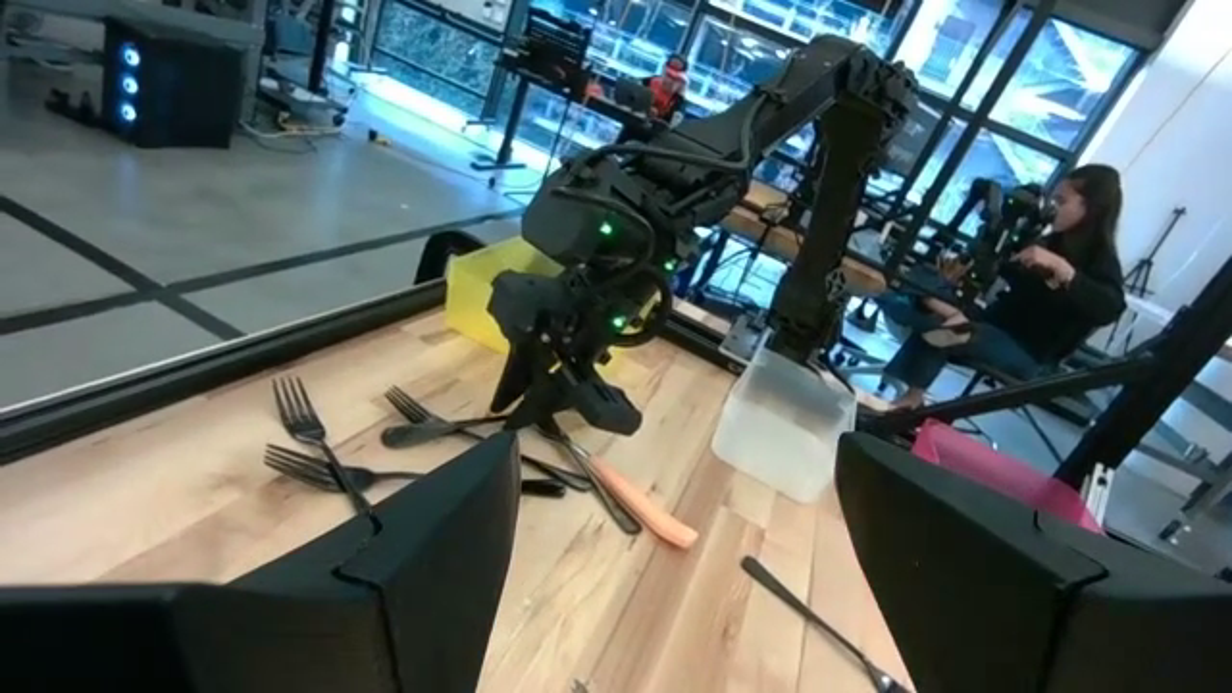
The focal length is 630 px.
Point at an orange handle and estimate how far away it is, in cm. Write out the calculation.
Location: (657, 518)
Edge pixels: (597, 473), (691, 544)
Size in pixels = √((691 − 597)² + (544 − 473)²) = 118 px
Real size ≈ 9.4 cm
Depth = focal length × real size / size in pixels = 630 × 9.4 / 118 = 50.2 cm
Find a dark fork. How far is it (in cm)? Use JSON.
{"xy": [409, 407], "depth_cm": 50.0}
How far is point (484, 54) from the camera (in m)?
4.71
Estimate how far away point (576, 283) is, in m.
0.47
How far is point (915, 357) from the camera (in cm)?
252.8
